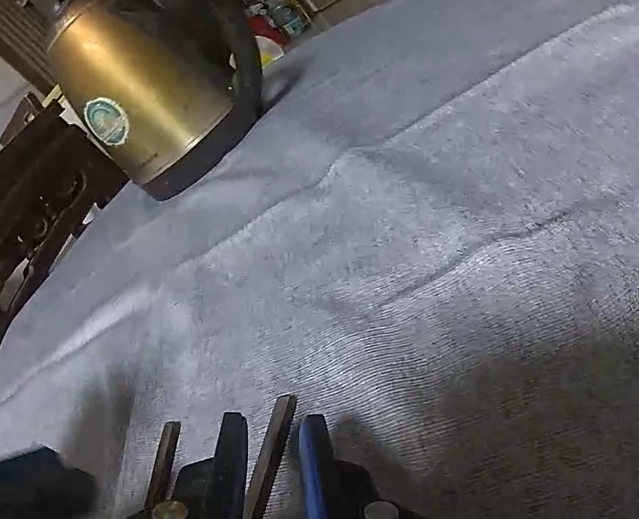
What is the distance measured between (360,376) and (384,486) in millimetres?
39

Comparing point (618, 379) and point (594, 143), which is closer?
point (618, 379)

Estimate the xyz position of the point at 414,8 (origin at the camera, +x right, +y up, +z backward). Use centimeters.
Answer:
(9.3, 23.4, -36.5)

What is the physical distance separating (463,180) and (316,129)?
14.7 centimetres

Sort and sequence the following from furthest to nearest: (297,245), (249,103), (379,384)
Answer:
(249,103) → (297,245) → (379,384)

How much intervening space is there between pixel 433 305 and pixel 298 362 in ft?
0.18

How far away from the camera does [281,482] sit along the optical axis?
130 mm

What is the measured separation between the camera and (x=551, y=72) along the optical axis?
18.6 centimetres

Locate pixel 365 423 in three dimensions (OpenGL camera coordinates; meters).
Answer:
(0.015, -0.049, -0.129)

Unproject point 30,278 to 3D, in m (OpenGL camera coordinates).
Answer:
(-0.466, -0.020, -0.621)

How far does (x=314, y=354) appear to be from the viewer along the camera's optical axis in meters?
0.16

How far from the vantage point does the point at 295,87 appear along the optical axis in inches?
15.53

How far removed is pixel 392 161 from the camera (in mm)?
214

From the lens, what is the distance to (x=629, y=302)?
10.2cm

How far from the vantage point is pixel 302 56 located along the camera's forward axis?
46.3 cm

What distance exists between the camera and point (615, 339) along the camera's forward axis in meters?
0.10

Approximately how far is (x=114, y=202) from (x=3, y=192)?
0.26 meters

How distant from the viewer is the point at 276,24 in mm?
3658

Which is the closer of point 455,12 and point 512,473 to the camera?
point 512,473

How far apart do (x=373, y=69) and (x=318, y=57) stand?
13.5 cm

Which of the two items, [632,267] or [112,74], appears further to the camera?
[112,74]

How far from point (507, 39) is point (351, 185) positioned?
13.9 cm

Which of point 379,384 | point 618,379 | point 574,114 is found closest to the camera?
point 618,379
